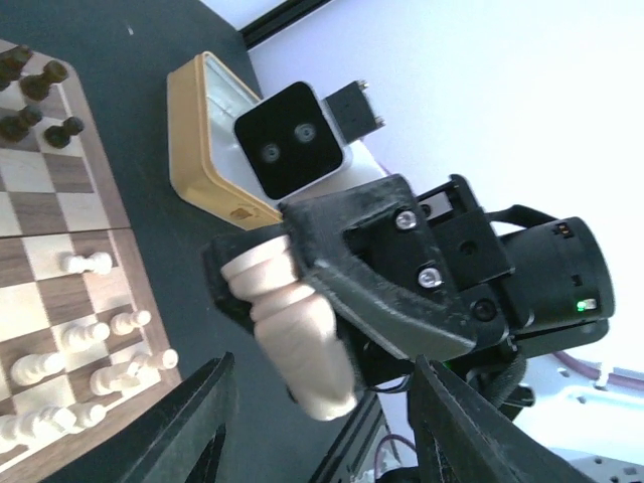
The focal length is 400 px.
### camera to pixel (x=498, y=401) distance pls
22.1 cm.

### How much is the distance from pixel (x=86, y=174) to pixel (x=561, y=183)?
64.2 cm.

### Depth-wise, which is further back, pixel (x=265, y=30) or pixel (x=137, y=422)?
Pixel (x=265, y=30).

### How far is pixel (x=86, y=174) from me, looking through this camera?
29.6 cm.

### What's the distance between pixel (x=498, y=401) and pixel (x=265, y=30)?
77.9 cm.

